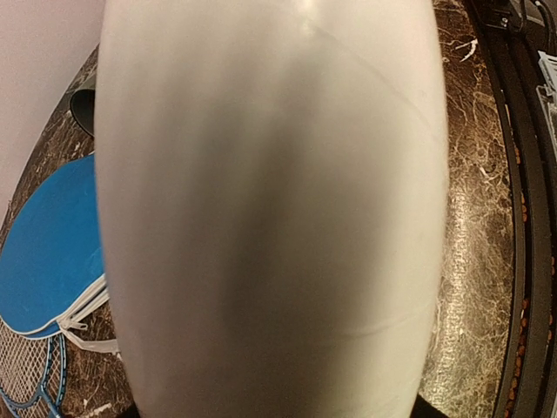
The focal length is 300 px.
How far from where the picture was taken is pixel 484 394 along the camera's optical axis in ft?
0.48

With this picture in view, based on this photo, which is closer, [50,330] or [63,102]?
[50,330]

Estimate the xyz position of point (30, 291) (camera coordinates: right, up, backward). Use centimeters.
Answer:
(-26.9, -9.1, -24.9)

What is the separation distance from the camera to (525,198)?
18.9 cm

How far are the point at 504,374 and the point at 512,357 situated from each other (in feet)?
0.05

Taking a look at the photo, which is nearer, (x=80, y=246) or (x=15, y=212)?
(x=80, y=246)

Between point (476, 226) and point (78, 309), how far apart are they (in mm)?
359

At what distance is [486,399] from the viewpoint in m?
0.15

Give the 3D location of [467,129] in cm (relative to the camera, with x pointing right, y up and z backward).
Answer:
(18.0, 7.4, -22.5)

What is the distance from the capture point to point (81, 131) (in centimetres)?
38.9

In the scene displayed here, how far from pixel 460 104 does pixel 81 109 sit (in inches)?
16.03

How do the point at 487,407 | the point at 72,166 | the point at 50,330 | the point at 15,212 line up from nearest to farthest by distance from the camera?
the point at 487,407 < the point at 50,330 < the point at 72,166 < the point at 15,212

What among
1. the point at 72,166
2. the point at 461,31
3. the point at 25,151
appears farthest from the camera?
the point at 25,151

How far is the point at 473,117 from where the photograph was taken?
0.746 feet

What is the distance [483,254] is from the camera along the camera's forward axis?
0.19 m

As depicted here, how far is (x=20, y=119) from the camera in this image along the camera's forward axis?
16.49 inches

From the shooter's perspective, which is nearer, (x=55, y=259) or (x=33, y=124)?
(x=55, y=259)

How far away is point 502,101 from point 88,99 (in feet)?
1.47

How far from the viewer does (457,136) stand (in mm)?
226

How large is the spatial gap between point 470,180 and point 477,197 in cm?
1.6

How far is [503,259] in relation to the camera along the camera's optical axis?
17.9 centimetres

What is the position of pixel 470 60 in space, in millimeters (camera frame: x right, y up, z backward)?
(220, 165, -250)

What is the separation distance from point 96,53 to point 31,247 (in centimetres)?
45.2
